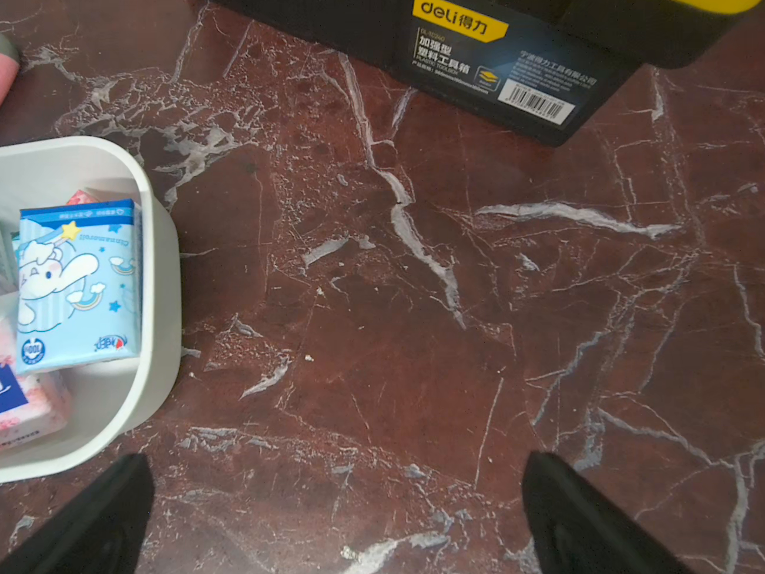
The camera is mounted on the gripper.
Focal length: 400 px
Is the toolbox seen at column 511, row 3 positioned less than 50 cm from the arm's fingertips?
(A) Yes
(B) No

A

How far forward until the jaws are level with the light blue cartoon packet seen at column 76, row 253?
(A) 7.5 cm
(B) 5.3 cm
(C) 10.7 cm
(D) 15.2 cm

C

Tell me whether the light blue cartoon packet seen at column 76, row 253 is left or right of the end effector.
(A) left
(B) right

A

